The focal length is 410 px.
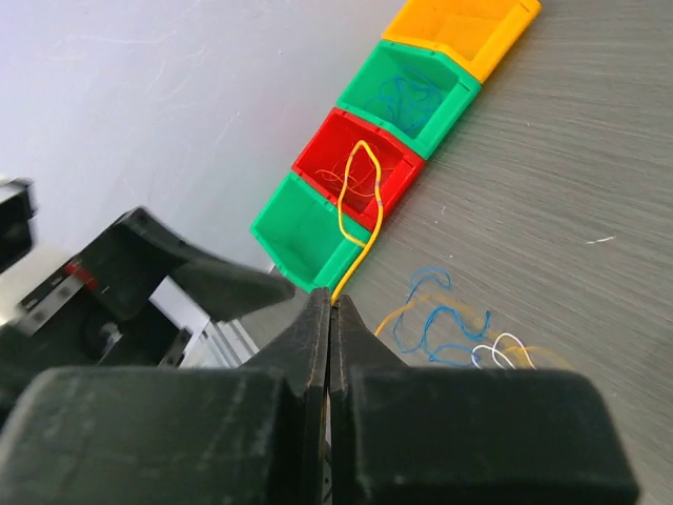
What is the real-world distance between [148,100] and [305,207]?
0.281 metres

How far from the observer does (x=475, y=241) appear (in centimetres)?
49.3

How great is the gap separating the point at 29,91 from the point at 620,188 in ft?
2.241

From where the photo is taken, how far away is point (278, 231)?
690 mm

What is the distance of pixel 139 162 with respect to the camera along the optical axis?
604 millimetres

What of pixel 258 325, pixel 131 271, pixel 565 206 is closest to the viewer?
pixel 131 271

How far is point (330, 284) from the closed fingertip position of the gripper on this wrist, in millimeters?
429

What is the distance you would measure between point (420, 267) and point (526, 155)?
0.609ft

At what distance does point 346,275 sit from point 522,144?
0.284m

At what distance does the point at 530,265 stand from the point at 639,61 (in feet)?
0.825

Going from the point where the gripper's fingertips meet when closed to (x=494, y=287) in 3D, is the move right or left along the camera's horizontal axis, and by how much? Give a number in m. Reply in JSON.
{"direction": "right", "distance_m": 0.178}

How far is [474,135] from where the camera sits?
1.800 feet

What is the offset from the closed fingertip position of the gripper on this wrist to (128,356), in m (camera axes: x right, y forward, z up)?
(-0.126, 0.102, -0.046)

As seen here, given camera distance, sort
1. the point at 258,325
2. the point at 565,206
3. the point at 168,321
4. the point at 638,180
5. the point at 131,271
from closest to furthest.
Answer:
the point at 131,271, the point at 168,321, the point at 638,180, the point at 565,206, the point at 258,325

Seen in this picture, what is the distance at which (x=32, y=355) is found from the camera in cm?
19.5

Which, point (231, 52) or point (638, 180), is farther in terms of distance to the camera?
point (231, 52)

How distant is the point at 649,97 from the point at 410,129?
0.956 feet

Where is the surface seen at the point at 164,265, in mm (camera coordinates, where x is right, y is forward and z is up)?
(-119, 281, -9)

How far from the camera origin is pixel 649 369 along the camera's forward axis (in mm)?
347

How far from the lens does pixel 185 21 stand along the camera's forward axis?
558 mm

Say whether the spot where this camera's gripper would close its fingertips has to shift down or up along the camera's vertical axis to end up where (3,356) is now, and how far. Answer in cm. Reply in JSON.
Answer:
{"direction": "down", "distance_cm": 2.8}

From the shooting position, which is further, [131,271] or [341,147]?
[341,147]

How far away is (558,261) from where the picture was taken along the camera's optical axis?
16.72 inches

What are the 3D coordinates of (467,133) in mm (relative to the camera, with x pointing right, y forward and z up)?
(176, 557, 161)

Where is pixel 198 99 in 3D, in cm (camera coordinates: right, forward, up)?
(-20.9, 61.1, 22.8)

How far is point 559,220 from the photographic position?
43.8 centimetres

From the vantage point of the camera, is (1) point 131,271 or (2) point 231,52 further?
(2) point 231,52
